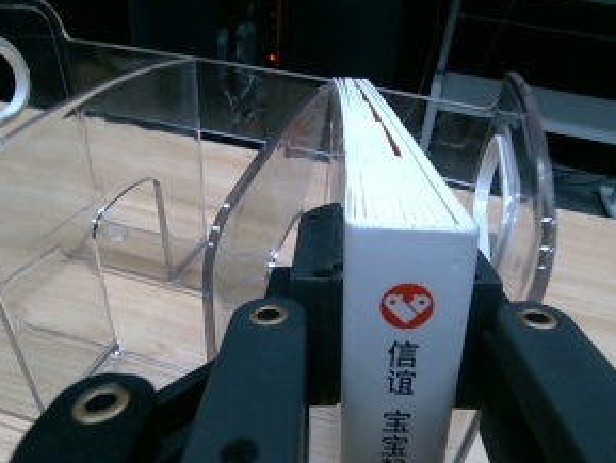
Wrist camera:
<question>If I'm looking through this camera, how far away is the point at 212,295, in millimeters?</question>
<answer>Roughly 130 mm</answer>
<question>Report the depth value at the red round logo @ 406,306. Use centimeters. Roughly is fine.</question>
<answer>Roughly 7 cm</answer>
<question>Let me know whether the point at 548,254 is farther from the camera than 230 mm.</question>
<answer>No</answer>
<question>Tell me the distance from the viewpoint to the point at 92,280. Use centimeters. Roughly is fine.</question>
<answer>Roughly 21 cm</answer>
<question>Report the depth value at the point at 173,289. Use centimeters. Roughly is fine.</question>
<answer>Roughly 28 cm</answer>
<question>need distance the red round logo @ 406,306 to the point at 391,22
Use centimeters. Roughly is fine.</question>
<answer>Roughly 145 cm</answer>
